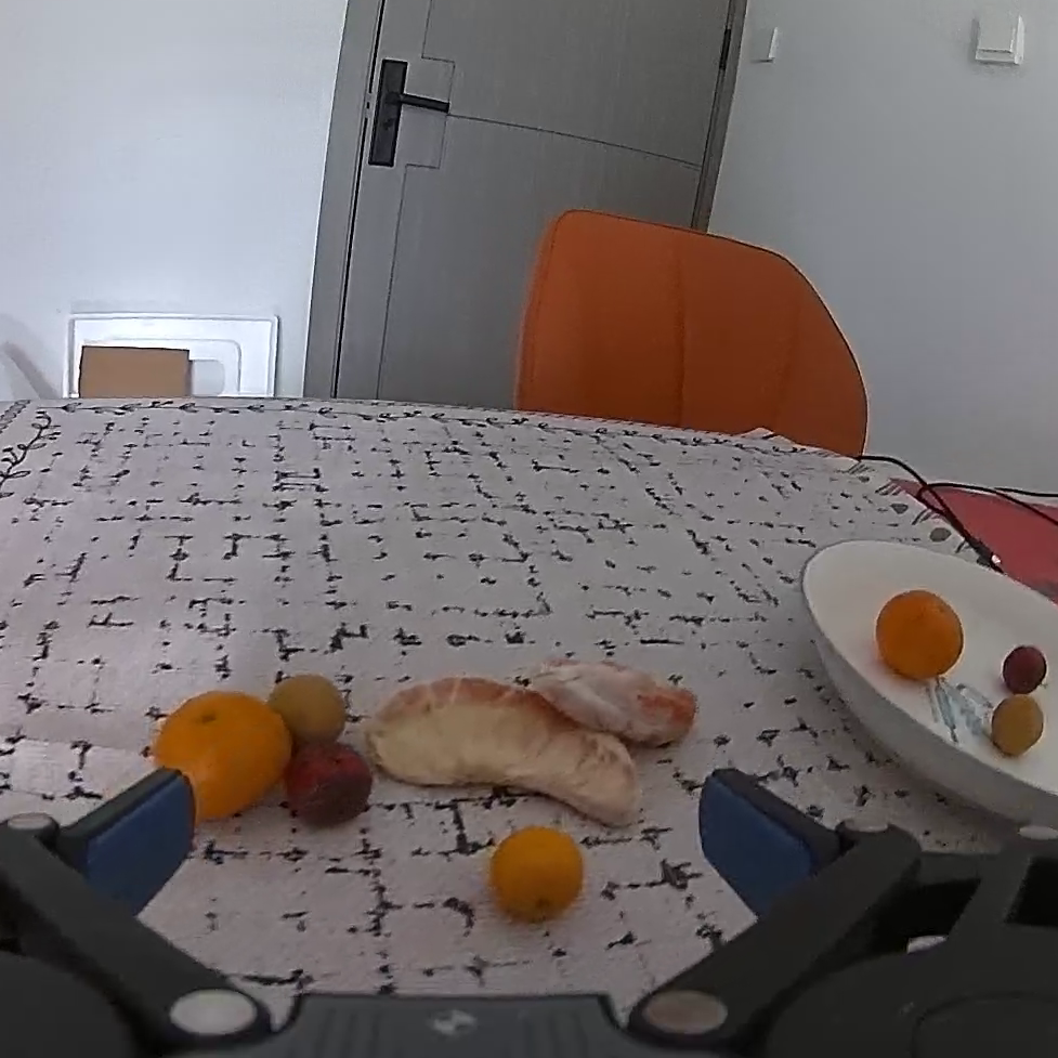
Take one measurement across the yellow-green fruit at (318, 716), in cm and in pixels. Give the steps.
Physical span ≈ 2.4 cm
Edges: (287, 678), (336, 738)
Apparent span = √((336 − 287)² + (738 − 678)²) = 77 px
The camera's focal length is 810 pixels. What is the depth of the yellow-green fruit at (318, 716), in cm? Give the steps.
Depth = focal length × physical span / apparent span = 810 × 2.4 / 77 = 25.2 cm
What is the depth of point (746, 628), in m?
0.356
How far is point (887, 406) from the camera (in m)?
1.191
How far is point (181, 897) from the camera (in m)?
0.192
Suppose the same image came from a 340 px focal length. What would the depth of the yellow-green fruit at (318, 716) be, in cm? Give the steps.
Depth = focal length × physical span / apparent span = 340 × 2.4 / 77 = 10.6 cm
